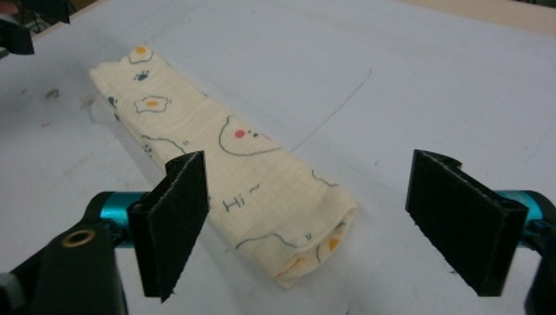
I'd like to know which is nearer the camera: the point at (x=383, y=272) or the point at (x=75, y=41). Answer in a sentence. Between the point at (x=383, y=272) and the point at (x=75, y=41), the one closer to the camera is the point at (x=383, y=272).
Is the point at (x=505, y=225) or the cloth at (x=262, y=197) the nearer one? Answer in a sentence. Of the two, the point at (x=505, y=225) and the cloth at (x=262, y=197), the one nearest the camera is the point at (x=505, y=225).
Could you work out the distance between the cloth at (x=262, y=197) and the point at (x=181, y=29)? No need to be exact. Answer in a sentence. A straight line from the cloth at (x=262, y=197) to the point at (x=181, y=29) would be 295 mm long.
